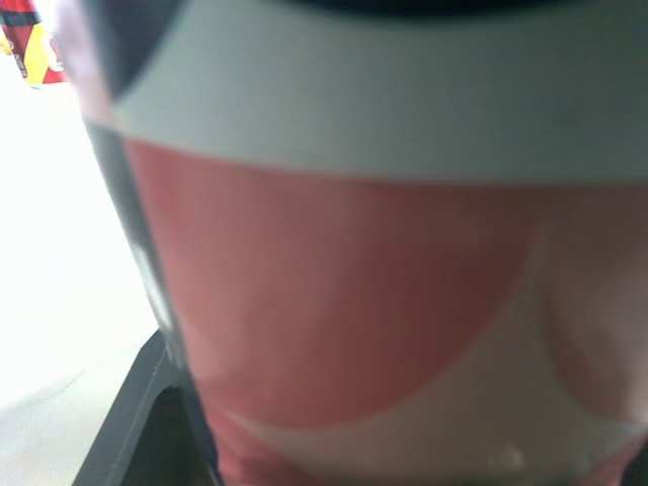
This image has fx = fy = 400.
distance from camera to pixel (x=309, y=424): 61 millimetres.
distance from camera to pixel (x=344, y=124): 50 millimetres.
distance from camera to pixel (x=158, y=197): 60 millimetres.
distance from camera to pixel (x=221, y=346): 61 millimetres.
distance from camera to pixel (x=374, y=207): 50 millimetres.
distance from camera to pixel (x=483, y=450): 62 millimetres.
